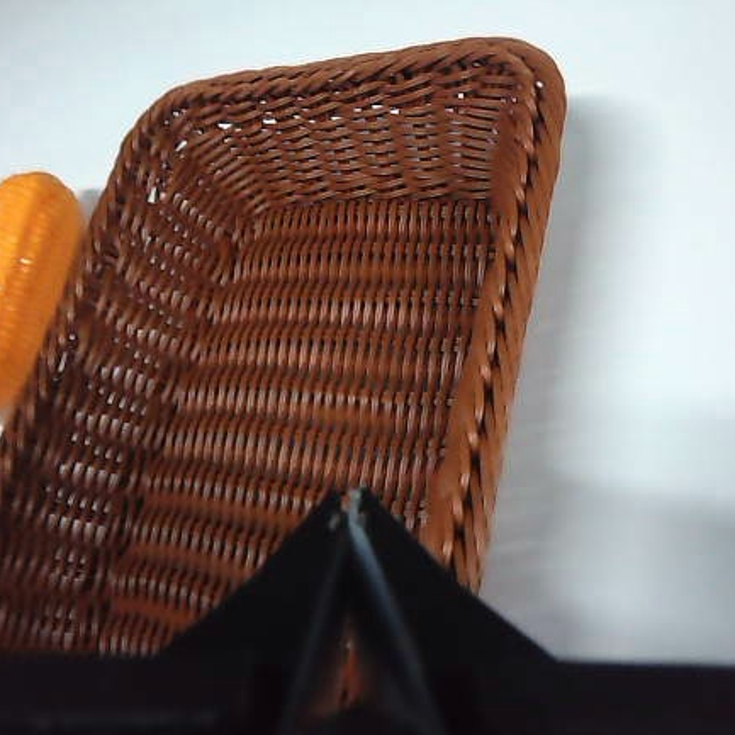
**Question:** i need the depth for the basket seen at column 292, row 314
Answer in cm. No need to be exact.
**Answer:** 33 cm

**Question:** In gripper coordinates, how is the corn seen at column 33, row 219 offset from the fingertips (cm)? No need to be exact.
**Answer:** 15 cm to the left, 0 cm up and 27 cm forward

**Question:** With a tolerance of 1.9 cm, is the gripper pointed at the basket?
**Answer:** no

